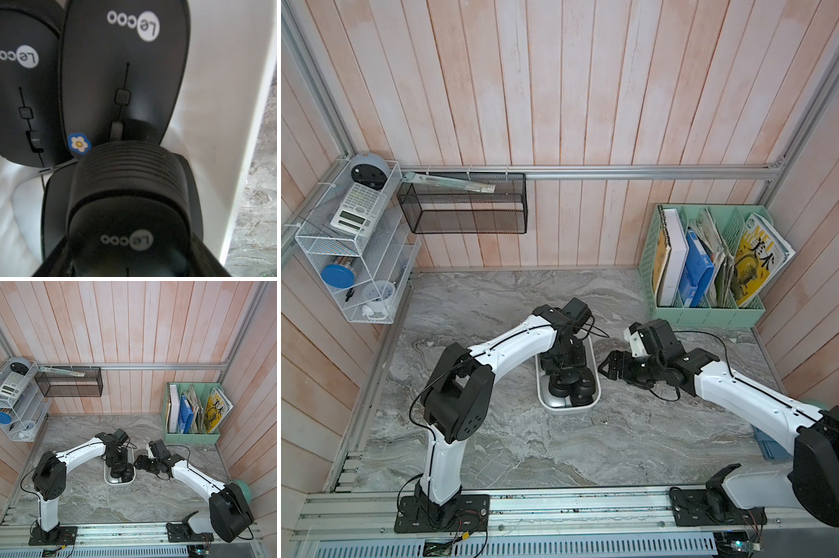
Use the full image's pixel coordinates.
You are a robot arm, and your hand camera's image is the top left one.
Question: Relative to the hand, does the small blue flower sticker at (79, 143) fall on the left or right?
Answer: Left.

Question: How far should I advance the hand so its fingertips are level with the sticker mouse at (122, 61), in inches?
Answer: Approximately 0.4 inches.

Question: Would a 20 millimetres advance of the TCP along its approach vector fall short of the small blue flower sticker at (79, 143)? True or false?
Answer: False

